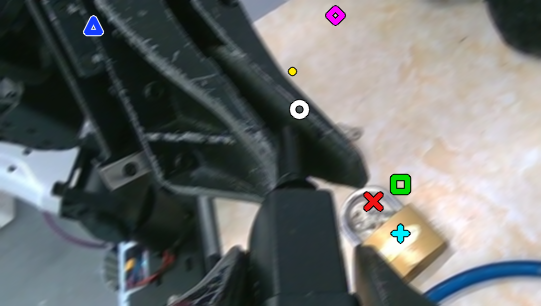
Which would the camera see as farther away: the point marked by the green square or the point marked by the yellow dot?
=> The point marked by the yellow dot
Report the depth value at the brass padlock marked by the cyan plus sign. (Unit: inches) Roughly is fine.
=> About 16 in
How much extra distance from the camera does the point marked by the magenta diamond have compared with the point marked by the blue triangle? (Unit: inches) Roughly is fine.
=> About 17 in
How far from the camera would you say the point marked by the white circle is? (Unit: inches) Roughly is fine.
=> About 6 in
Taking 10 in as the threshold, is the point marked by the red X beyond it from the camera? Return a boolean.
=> True
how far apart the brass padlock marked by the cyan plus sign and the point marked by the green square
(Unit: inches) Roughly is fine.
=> About 2 in
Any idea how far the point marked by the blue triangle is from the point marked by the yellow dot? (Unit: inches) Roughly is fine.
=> About 17 in
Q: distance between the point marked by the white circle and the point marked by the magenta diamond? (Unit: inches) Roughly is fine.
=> About 19 in
